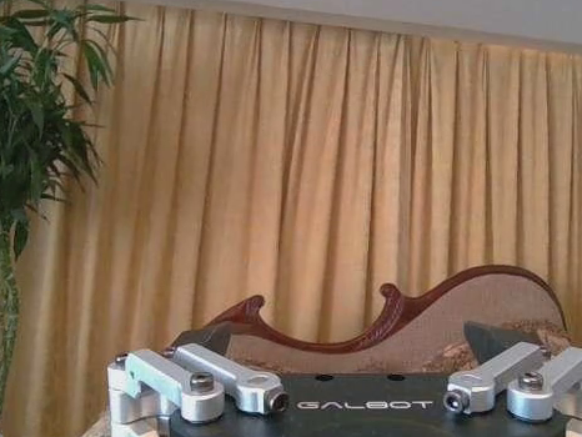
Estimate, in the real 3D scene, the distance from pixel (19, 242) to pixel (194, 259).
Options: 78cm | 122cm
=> 78cm
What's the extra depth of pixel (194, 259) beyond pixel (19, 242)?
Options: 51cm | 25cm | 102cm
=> 51cm
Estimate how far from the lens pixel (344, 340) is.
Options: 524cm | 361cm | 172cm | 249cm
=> 249cm
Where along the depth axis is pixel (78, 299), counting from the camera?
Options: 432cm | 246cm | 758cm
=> 246cm
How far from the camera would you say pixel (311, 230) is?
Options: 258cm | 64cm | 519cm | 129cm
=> 258cm
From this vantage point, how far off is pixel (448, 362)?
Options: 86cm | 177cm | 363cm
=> 177cm
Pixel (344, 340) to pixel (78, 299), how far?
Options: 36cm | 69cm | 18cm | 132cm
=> 132cm
